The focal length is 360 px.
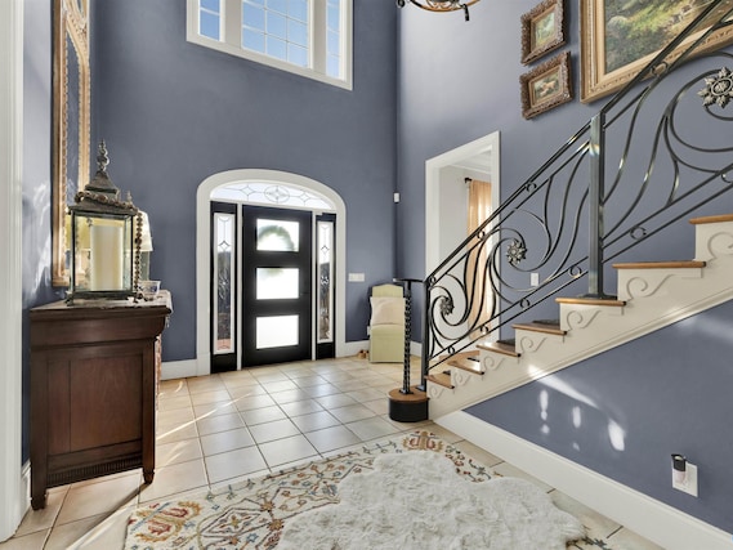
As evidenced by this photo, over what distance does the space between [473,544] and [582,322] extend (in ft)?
3.87

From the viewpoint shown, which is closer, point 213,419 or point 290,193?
point 213,419

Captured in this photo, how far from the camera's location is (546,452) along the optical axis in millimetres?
2091

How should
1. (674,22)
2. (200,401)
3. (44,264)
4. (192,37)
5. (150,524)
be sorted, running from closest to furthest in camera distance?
(150,524) < (44,264) < (674,22) < (200,401) < (192,37)

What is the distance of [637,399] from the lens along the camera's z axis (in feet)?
5.60

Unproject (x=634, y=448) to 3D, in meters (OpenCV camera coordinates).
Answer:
(1.29, 0.84, 1.72)

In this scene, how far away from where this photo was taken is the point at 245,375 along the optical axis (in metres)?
4.27

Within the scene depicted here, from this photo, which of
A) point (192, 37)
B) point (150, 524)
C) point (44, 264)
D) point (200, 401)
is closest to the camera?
point (150, 524)

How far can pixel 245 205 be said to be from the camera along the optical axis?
4.53m

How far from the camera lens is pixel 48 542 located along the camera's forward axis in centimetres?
165

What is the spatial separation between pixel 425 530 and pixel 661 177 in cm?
276

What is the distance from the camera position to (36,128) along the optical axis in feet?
6.31

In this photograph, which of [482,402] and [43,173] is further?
[482,402]

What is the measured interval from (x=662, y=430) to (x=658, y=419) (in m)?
0.05

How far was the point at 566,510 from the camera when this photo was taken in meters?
1.84

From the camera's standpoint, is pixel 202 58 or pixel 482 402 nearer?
pixel 482 402

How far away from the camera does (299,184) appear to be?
4816 mm

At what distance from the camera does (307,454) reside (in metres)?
2.45

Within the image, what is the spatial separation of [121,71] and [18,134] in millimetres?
2921

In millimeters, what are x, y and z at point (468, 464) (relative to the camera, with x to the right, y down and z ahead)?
(640, 1190, 2262)

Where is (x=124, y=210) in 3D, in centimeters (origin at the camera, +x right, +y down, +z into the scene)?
(-140, -37, 210)

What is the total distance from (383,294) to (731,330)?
4034mm

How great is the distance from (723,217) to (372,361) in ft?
12.7
